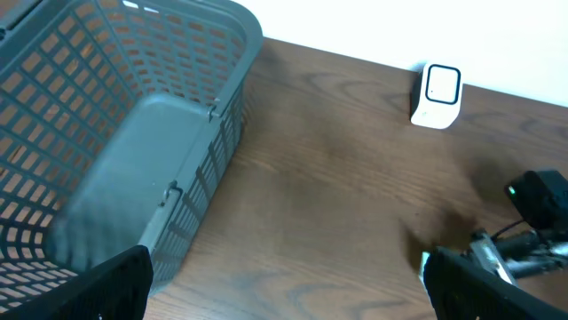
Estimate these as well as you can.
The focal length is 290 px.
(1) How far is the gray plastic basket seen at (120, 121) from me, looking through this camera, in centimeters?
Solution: around 56.8cm
